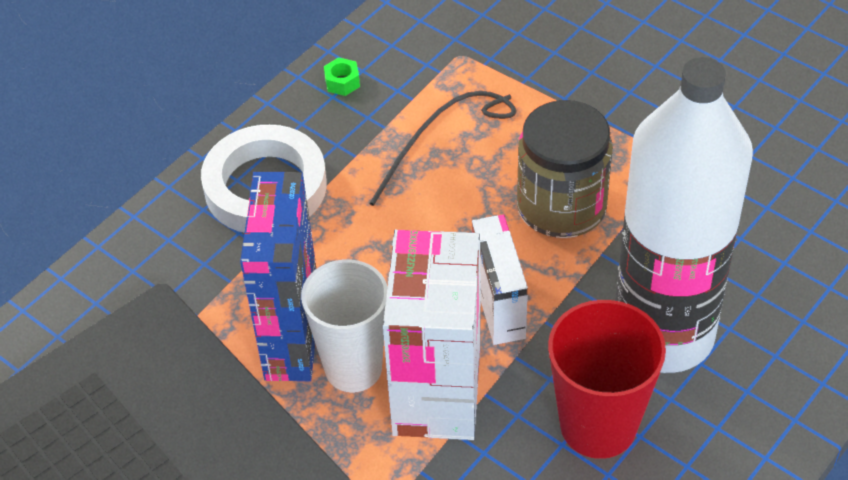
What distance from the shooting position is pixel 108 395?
127.4cm

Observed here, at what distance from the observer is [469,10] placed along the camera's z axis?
5.152ft

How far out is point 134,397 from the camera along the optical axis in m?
1.273

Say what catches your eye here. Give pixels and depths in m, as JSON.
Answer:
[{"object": "bottle", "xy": [684, 213], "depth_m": 1.124}, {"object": "jar", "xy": [564, 168], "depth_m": 1.303}]

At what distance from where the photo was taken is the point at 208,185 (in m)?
1.399

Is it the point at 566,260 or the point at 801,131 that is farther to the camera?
the point at 801,131

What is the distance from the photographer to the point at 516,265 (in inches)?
49.93

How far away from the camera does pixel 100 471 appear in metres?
1.229

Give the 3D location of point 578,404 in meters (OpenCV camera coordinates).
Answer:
(0.118, 0.125, 1.167)

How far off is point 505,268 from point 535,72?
1.025 feet

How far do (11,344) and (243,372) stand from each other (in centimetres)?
21.0

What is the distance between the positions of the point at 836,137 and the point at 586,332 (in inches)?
15.25

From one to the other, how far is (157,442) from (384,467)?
0.610 feet

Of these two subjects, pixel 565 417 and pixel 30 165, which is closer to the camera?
pixel 565 417

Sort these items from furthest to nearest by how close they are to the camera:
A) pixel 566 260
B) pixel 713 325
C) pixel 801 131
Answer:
1. pixel 801 131
2. pixel 566 260
3. pixel 713 325

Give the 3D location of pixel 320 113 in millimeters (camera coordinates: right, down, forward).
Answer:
(-100, -123, 1486)

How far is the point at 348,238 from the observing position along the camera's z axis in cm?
138.6

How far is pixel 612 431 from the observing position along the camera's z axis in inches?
47.00
